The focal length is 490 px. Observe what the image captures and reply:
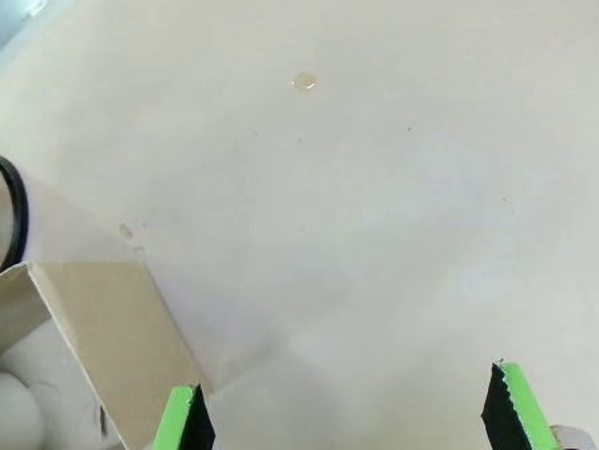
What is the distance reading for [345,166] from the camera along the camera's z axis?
24.5 cm

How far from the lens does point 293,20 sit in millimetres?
262

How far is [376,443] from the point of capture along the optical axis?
224 millimetres

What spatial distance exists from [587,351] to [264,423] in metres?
0.172

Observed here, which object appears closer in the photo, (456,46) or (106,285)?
(106,285)

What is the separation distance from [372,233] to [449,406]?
0.311 feet

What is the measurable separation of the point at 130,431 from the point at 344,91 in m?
0.192

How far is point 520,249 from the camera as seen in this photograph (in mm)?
224

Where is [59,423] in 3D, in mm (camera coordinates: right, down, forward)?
(-150, 119, 256)

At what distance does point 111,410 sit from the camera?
155 mm

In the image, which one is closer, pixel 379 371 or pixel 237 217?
pixel 379 371

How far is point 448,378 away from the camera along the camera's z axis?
0.727 feet

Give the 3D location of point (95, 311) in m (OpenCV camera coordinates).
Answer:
(-0.084, 0.034, 0.185)

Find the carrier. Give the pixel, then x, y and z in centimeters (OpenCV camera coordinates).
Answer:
(92,326), at (-8.2, 3.9, 17.8)

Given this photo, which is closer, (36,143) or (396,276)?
(396,276)

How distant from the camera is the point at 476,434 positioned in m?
0.215

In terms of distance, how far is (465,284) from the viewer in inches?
8.92

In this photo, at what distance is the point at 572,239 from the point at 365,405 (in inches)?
5.32
